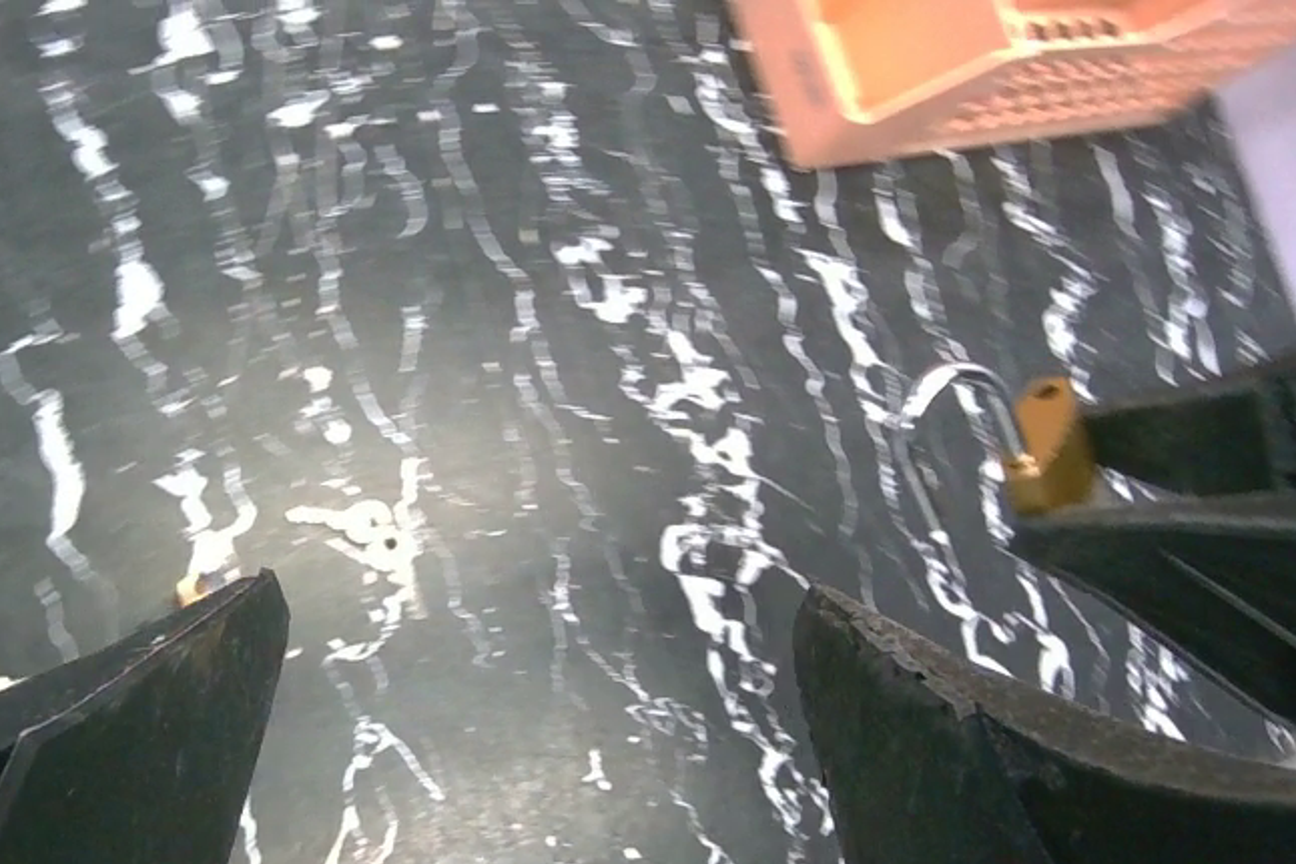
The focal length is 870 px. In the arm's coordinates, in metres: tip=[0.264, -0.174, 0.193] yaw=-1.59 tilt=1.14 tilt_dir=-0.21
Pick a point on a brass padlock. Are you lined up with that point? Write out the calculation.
Brass padlock: pixel (1048, 472)
Going straight down, the gripper lands at: (347, 642)
Gap right in the image ≈ 0.162 m
Gap up in the image ≈ 0.043 m
Image right, in the arm's axes = (cos(yaw), sin(yaw)) = (cos(-1.59), sin(-1.59)) = (-0.019, -1.000)
Image up, in the arm's axes = (-sin(yaw), cos(yaw)) = (1.000, -0.019)
Move = gap right · image right + gap up · image up = 0.162 · (-0.019, -1.000) + 0.043 · (1.000, -0.019) = (0.040, -0.163) m
Target = tip + move = (0.264, -0.174) + (0.040, -0.163) = (0.304, -0.337) m
Length of the move = √(0.040² + (-0.163)²) = 0.168 m
Lined up (within 0.02 m)? 0.168 ≥ 0.02, so no
